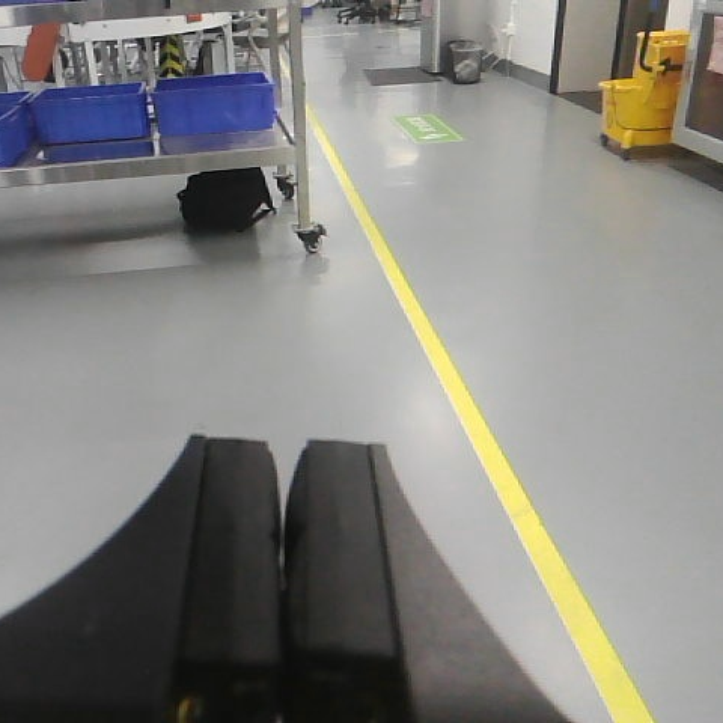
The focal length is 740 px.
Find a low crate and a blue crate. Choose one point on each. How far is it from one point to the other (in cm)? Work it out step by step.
Low crate: at (86, 113), depth ≈ 276.4 cm
Blue crate: at (202, 104), depth ≈ 276.5 cm
Offset in the image plane ≈ 43.0 cm
Depth offset = 276.5 − 276.4 = 0.1 cm
Total distance = √(offset in the image plane² + depth offset²) = √(43.0² + 0.1²) = 43.0 cm
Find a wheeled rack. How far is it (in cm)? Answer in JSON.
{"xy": [279, 146], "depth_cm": 250.1}
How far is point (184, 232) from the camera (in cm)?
291.5
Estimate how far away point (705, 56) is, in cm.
318.4
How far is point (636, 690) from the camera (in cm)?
108.2
